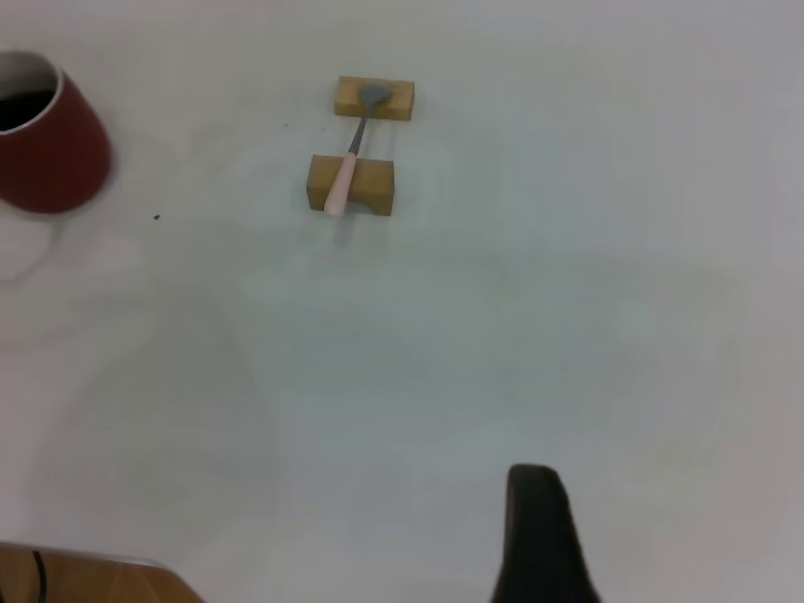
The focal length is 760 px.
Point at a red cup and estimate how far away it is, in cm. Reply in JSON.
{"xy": [54, 141], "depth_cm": 51.2}
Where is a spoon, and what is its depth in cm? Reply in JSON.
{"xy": [372, 93], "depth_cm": 60.5}
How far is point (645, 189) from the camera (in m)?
0.580
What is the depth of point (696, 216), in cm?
56.7
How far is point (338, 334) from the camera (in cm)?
52.2
